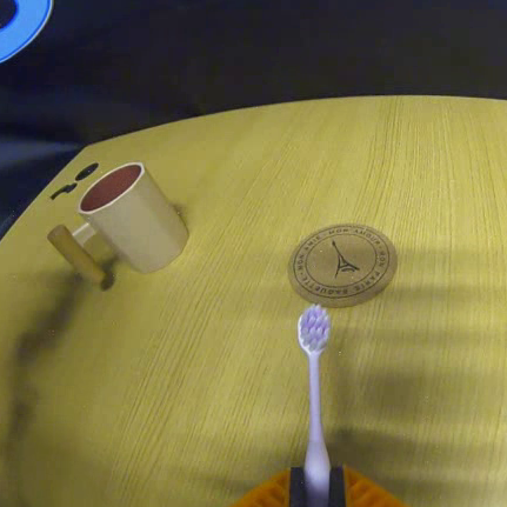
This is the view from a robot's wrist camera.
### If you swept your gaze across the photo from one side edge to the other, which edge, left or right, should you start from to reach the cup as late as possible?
right

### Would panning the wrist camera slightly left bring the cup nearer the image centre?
yes

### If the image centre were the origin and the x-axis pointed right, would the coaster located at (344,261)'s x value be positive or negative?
positive

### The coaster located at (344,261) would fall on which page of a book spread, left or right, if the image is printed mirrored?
left

